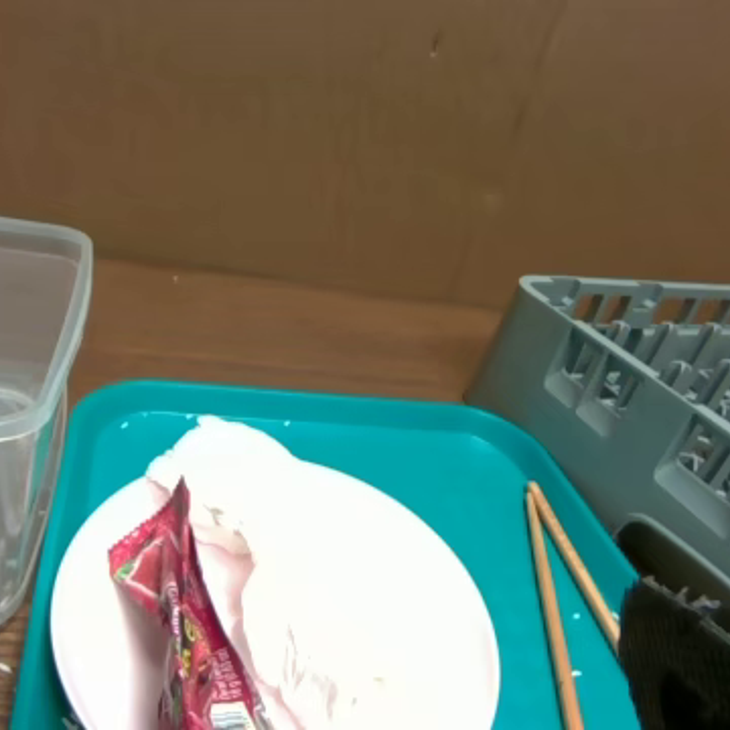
I need the pale plate at pixel 108,639 lined up with the gripper without moving the gripper. Should I move it left or right, as it appears in the image? Answer: right
Based on the image, should the gripper go left or right to approach the red wrapper at pixel 211,700? Answer: left
